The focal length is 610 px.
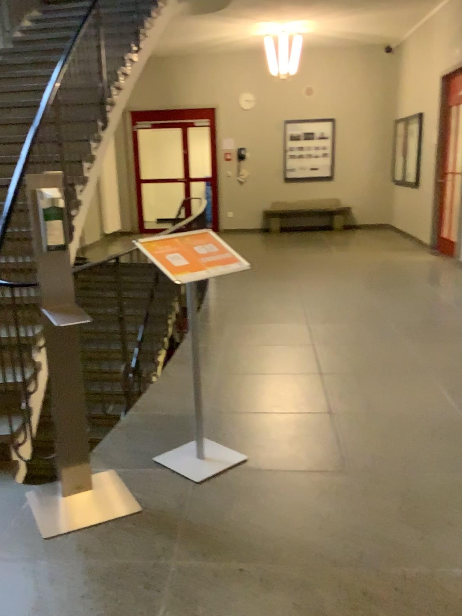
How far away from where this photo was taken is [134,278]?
11.9 ft

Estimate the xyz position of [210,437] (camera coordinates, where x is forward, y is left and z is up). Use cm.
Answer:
(315, 11, -67)

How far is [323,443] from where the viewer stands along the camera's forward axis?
3.05 metres

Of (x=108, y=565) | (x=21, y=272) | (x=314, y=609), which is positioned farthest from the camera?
(x=21, y=272)

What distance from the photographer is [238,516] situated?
243cm

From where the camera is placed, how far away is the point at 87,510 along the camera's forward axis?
245 centimetres

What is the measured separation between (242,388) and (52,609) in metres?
2.05

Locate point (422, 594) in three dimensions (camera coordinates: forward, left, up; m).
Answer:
(1.95, -0.61, -0.92)

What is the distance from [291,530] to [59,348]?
3.80 ft

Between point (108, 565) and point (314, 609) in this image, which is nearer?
point (314, 609)

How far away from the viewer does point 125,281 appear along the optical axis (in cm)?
355

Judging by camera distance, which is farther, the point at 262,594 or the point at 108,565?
the point at 108,565

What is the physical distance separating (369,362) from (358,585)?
236 centimetres

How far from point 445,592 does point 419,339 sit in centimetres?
291

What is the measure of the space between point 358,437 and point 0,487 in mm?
1730

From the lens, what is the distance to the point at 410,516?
240 centimetres

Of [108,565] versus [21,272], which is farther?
[21,272]

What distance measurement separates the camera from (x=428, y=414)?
3.37m

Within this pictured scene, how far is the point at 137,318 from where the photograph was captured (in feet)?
12.1

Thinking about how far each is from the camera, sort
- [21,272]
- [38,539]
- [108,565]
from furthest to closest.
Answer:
[21,272] > [38,539] > [108,565]

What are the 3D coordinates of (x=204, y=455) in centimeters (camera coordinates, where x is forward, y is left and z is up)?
(295, 13, -72)

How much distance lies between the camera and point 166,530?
91.6 inches

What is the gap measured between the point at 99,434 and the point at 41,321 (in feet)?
2.51
